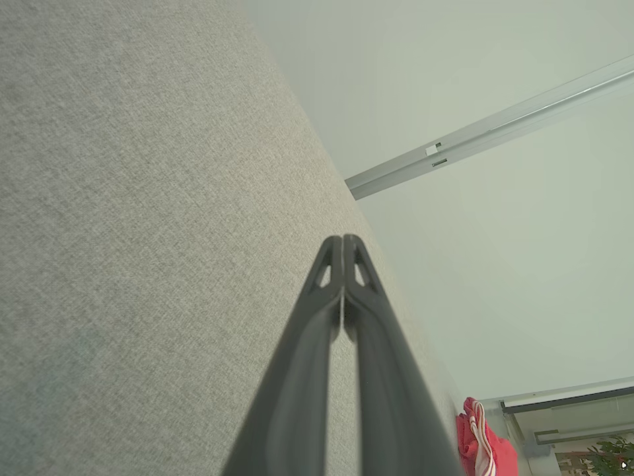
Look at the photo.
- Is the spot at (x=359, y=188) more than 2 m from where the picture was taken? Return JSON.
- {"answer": false}
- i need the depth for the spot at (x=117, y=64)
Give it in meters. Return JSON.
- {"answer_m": 0.180}
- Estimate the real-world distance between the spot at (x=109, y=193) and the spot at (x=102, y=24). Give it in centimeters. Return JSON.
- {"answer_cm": 10.5}
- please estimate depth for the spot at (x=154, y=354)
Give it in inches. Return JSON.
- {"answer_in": 6.2}
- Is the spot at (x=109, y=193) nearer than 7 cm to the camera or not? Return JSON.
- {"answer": false}
